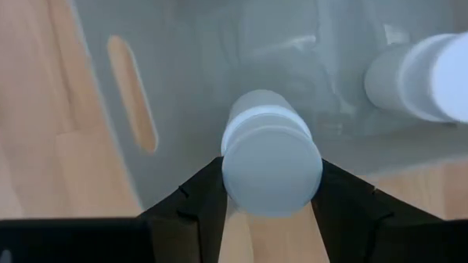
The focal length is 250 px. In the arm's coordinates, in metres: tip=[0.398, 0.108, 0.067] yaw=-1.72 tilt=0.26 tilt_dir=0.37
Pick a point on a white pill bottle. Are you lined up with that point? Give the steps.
White pill bottle: pixel (270, 150)
Going straight down, the gripper lands at: (266, 166)
Gap right in the image ≈ 0.002 m
Gap up in the image ≈ 0.012 m
Image right, in the arm's axes = (cos(yaw), sin(yaw)) = (cos(-1.72), sin(-1.72)) = (-0.149, -0.989)
Image up, in the arm's axes = (-sin(yaw), cos(yaw)) = (0.989, -0.149)
Move = gap right * image right + gap up * image up = 0.002 * (-0.149, -0.989) + 0.012 * (0.989, -0.149) = (0.012, -0.004) m
New position = tip + move = (0.398, 0.108) + (0.012, -0.004) = (0.410, 0.104) m
Length of the move = sqrt(0.012^2 + (-0.004)^2) = 0.013 m
Lined up (within 0.02 m)? 0.013 < 0.02, so yes
